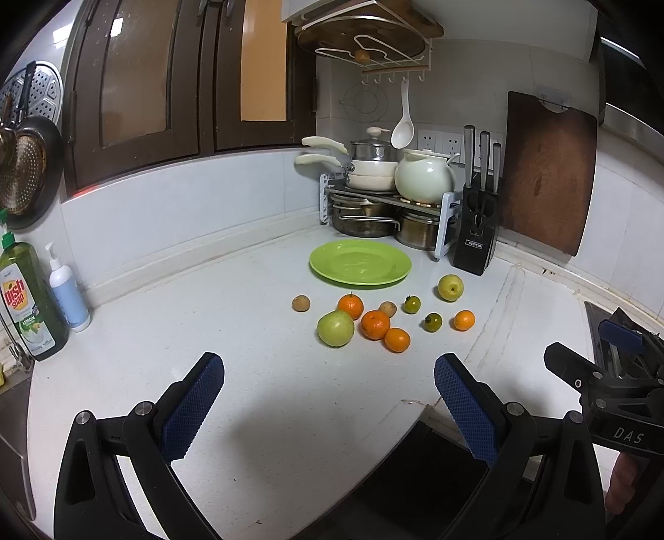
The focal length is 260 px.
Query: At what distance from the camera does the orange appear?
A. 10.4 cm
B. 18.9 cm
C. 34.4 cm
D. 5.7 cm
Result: C.
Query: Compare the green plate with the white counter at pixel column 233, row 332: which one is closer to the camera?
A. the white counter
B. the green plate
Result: A.
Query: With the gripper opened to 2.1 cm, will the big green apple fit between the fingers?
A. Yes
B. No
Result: B.
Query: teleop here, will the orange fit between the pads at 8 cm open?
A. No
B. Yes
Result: B.
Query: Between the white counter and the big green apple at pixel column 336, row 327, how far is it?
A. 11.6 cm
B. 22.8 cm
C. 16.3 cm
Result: C.
